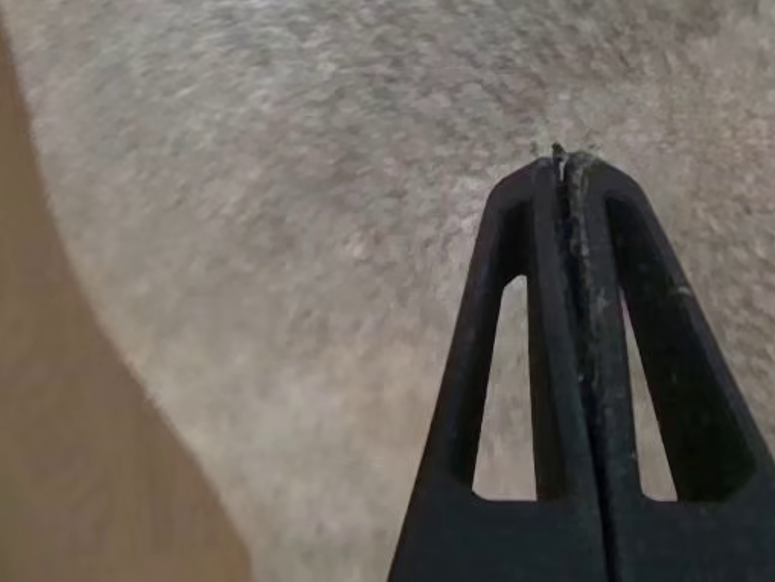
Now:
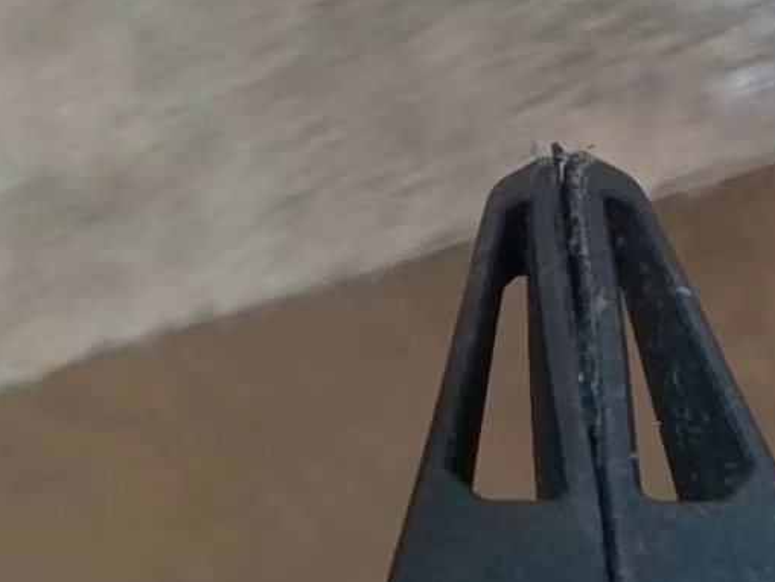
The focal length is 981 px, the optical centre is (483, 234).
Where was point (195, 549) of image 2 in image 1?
out of view
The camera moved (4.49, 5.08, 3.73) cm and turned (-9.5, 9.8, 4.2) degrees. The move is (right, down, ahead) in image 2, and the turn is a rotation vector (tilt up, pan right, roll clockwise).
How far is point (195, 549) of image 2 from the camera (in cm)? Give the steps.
Same point in image 1: out of view, so can't triangulate
Depth: about 29.9 cm
